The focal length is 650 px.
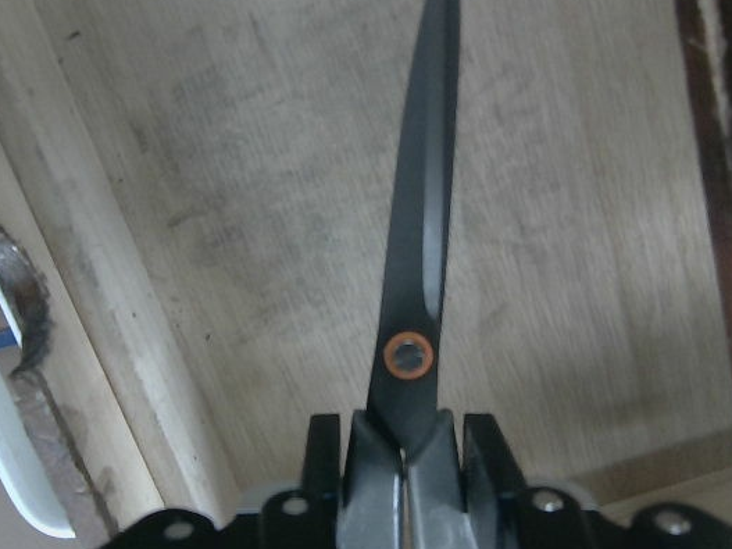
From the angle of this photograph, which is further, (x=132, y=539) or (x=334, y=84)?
(x=334, y=84)

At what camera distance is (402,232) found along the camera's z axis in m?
0.142

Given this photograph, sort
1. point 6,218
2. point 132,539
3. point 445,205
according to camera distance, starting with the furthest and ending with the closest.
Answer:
point 6,218, point 445,205, point 132,539

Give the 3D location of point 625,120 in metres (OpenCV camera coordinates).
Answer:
(0.085, -0.050, 0.214)

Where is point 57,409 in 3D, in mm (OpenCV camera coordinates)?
(-80, 35, 166)

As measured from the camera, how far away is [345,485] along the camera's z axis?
0.147 m

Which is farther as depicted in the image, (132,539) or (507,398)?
(507,398)

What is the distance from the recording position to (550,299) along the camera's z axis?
0.741 ft

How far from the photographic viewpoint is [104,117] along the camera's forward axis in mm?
215

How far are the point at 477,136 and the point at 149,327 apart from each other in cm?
12.5

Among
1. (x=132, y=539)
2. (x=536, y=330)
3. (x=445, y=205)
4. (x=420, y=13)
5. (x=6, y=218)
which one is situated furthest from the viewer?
(x=536, y=330)

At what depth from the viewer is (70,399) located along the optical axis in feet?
0.564

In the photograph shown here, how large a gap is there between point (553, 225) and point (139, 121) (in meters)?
0.143

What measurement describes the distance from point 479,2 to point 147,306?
0.146 m

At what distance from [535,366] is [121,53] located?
17.5 centimetres

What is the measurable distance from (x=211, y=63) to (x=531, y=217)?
11.7 cm

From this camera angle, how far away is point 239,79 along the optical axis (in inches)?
8.33

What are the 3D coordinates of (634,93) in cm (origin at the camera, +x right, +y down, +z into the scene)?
(8.7, -5.9, 21.3)

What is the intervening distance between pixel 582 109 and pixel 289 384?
0.137 m

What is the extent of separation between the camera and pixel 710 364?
232mm

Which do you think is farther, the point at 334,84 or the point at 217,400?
the point at 217,400

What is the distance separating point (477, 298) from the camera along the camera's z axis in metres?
0.225

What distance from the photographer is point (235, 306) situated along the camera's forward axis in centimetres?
22.7
